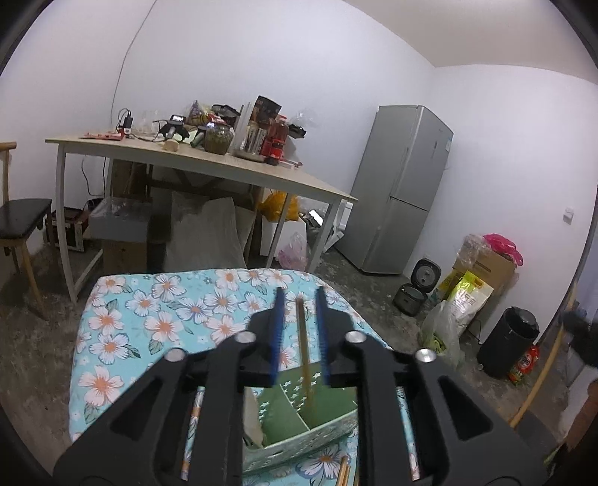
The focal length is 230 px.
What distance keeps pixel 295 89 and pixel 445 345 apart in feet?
7.459

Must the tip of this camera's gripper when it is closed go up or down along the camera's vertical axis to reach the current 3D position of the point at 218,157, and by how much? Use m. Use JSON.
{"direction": "up", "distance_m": 0.352}

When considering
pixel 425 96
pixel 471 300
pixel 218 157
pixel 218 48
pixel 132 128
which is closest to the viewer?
pixel 218 157

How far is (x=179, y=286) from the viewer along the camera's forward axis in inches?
15.82

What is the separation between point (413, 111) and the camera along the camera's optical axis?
162.3 centimetres

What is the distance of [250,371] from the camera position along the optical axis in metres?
0.067

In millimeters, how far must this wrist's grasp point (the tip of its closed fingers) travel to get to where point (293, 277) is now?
448

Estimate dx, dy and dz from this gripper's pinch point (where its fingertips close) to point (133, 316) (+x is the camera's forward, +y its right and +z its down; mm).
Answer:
(164, -282, 98)

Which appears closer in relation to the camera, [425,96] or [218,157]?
[218,157]

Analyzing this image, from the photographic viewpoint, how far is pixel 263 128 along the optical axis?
1439 mm

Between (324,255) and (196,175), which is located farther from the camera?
(324,255)

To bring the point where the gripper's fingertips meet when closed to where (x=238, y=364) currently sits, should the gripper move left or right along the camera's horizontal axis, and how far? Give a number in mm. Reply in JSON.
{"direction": "left", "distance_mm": 21}

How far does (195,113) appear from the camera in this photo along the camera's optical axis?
1289mm

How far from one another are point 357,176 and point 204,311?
2.215 metres

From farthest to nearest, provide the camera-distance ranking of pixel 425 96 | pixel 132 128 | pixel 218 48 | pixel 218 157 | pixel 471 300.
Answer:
pixel 425 96 → pixel 218 48 → pixel 471 300 → pixel 132 128 → pixel 218 157

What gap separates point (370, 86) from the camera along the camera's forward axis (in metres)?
1.946

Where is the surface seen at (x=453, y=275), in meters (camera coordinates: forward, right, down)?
(1.543, 1.242, 0.304)

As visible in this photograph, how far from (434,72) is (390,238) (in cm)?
239.0

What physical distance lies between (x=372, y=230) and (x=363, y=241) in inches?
5.57

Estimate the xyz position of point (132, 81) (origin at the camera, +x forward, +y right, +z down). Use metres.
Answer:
(1.209, -1.437, -1.334)

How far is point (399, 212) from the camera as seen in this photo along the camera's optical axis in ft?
6.227

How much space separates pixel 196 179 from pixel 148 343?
149.3cm

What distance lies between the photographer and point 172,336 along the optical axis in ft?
0.986

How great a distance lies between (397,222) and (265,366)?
2074 mm

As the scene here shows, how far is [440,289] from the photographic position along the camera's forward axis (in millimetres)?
1731

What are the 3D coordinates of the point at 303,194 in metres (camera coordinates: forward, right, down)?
(0.801, 0.011, -0.152)

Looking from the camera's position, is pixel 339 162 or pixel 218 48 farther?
pixel 339 162
